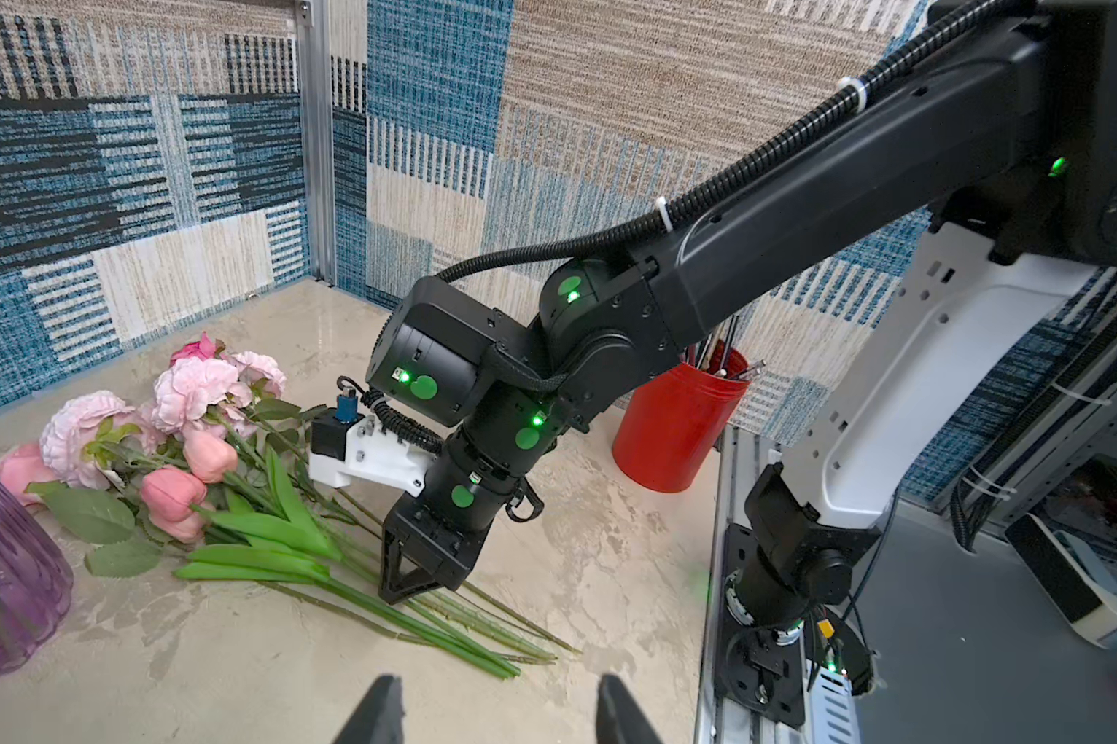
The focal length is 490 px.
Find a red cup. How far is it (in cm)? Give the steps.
Location: (679, 413)
Opposite edges: (637, 482), (701, 371)
Size in the image = √((701 − 637)² + (482 − 371)²) = 128 px
Actual size ≈ 15.1 cm
Distance from the camera = focal length × actual size ÷ size in the image = 490 × 15.1 ÷ 128 = 57.8 cm
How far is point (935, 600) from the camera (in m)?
0.533
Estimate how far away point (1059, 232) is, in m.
0.236
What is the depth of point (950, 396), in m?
0.302
